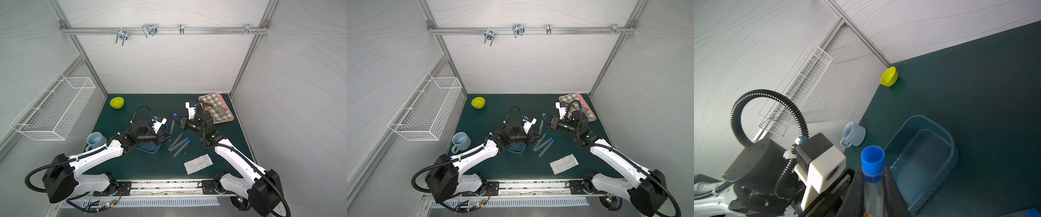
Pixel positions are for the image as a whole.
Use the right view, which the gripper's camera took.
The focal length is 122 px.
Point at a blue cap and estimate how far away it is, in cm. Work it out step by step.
Location: (872, 159)
Edge pixels: (862, 164), (884, 164)
Apparent size = 884 - 862 = 22 px
True size ≈ 1.5 cm
Distance from the camera = focal length * true size / apparent size = 122 * 1.5 / 22 = 8.3 cm
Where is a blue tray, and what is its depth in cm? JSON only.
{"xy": [954, 149], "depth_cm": 25.8}
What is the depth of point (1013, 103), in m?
0.276
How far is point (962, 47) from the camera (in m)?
0.464
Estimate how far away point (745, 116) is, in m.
0.525
